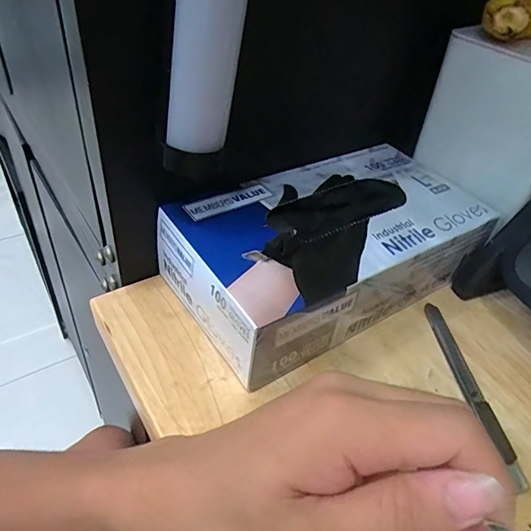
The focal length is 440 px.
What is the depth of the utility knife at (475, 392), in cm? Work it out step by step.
Edge pixels: (425, 304), (525, 491)
Physical size across the view ≈ 13.8 cm
Size in pixels = √((525 - 425)² + (491 - 304)²) = 212 px
Depth = focal length × physical size / size in pixels = 440 × 13.8 / 212 = 28.6 cm
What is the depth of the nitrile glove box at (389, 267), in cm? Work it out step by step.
Edge pixels: (202, 330), (460, 188)
Physical size across the view ≈ 21.8 cm
Size in pixels = √((460 - 202)² + (330 - 188)²) = 294 px
Depth = focal length × physical size / size in pixels = 440 × 21.8 / 294 = 32.6 cm
